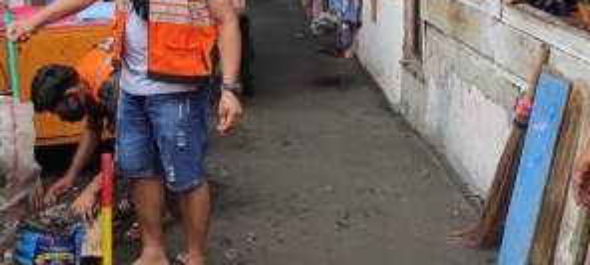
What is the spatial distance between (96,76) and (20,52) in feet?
4.06

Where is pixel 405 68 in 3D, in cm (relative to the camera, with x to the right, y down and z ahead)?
(81, -47, 783)

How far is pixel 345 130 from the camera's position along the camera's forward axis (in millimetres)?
7684

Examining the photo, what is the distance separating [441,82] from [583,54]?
236 centimetres

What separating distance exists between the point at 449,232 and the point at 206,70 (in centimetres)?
181

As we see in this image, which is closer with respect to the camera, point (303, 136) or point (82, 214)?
point (82, 214)

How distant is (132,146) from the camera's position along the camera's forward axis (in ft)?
14.7

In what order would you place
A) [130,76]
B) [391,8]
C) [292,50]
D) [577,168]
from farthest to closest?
[292,50] → [391,8] → [130,76] → [577,168]

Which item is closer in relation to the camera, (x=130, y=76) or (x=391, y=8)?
(x=130, y=76)

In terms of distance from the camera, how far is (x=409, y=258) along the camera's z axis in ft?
16.8

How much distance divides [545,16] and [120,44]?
1.96 metres

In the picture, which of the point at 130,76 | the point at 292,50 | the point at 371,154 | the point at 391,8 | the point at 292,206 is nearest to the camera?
the point at 130,76

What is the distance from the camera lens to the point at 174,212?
5.67m

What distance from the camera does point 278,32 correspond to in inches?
470

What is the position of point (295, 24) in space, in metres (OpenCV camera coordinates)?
(0.01, -1.27, 12.53)

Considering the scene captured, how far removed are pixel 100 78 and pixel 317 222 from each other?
1.44 meters

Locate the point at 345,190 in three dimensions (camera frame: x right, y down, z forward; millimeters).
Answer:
(297, 336, 6260)

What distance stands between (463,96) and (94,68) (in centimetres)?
228

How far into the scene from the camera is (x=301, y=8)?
45.3 feet

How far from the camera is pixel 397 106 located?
813cm

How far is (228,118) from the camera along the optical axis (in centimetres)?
423

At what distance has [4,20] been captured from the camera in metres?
5.84

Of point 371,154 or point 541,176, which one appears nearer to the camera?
point 541,176
